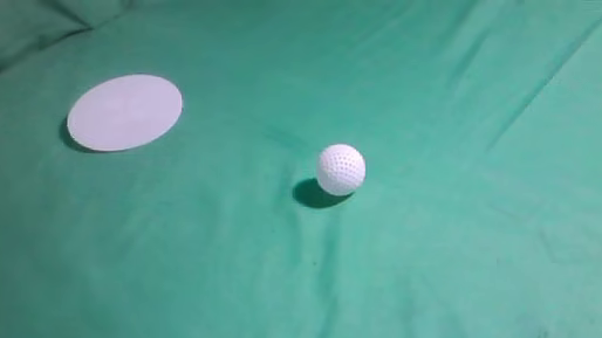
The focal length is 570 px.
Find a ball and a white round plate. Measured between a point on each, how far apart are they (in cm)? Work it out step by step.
Ball: pixel (341, 171), depth ≈ 44.7 cm
White round plate: pixel (124, 112), depth ≈ 61.8 cm
Difference in the image plane ≈ 24.7 cm
Depth difference = 61.8 - 44.7 = 17.1 cm
Distance = √(difference in the image plane² + depth difference²) = √(24.7² + 17.1²) = 30.0 cm
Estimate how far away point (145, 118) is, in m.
0.608
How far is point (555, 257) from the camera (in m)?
0.391
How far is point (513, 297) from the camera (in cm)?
37.4
